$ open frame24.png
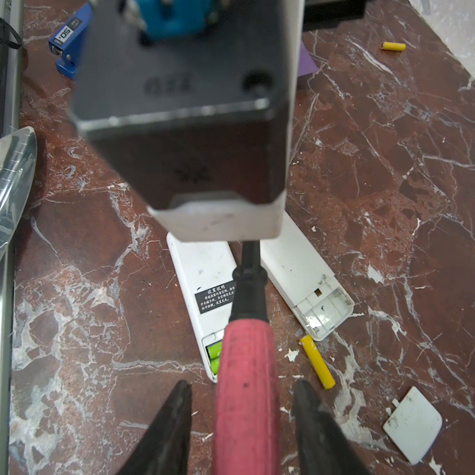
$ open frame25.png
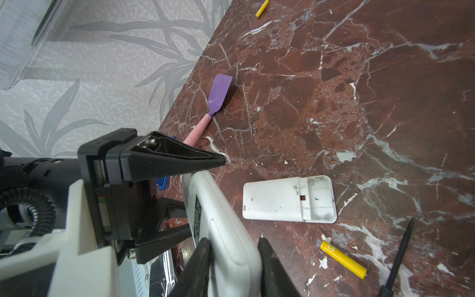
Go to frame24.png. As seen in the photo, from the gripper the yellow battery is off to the right.
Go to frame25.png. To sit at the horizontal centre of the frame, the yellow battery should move left.
